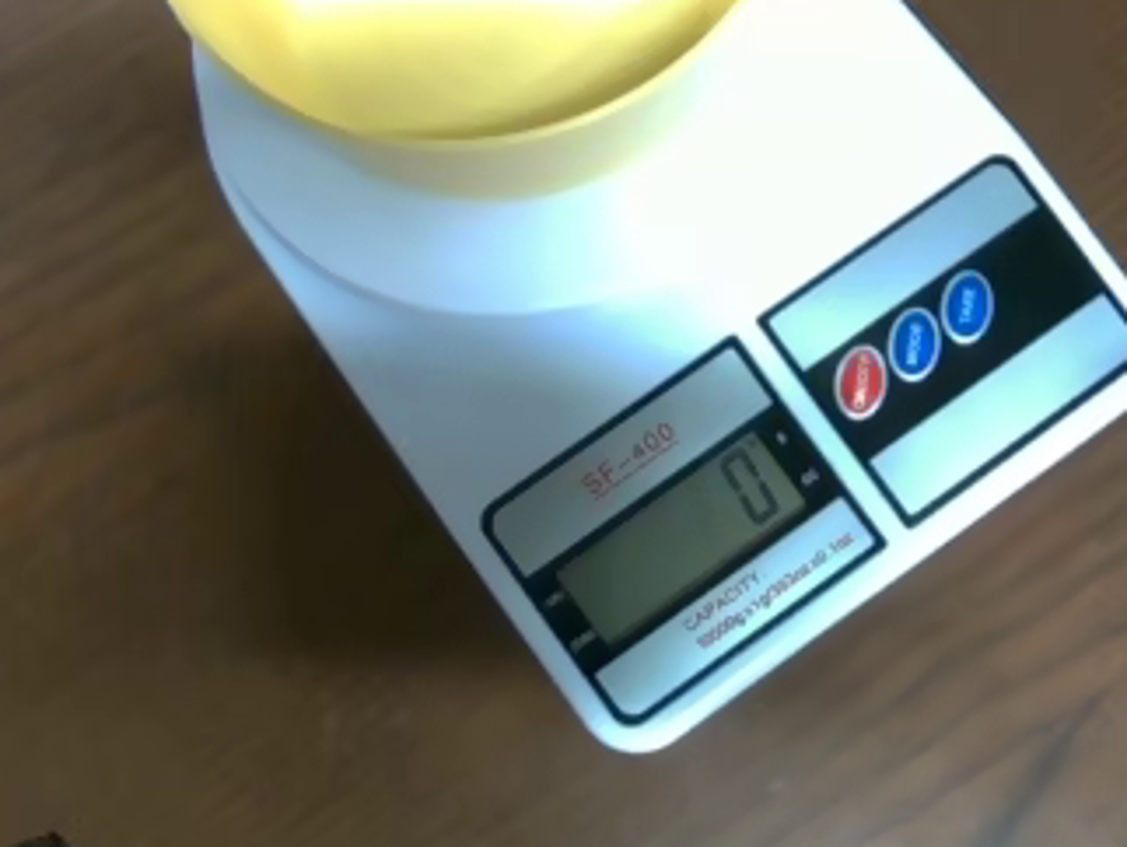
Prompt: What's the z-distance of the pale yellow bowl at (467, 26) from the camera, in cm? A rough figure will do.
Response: 24 cm, roughly.

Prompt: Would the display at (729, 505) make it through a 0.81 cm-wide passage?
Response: no

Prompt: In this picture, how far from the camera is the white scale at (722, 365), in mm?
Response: Approximately 242 mm.

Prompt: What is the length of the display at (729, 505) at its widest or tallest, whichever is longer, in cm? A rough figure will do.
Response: That's around 5 cm.

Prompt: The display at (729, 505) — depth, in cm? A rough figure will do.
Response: About 24 cm.

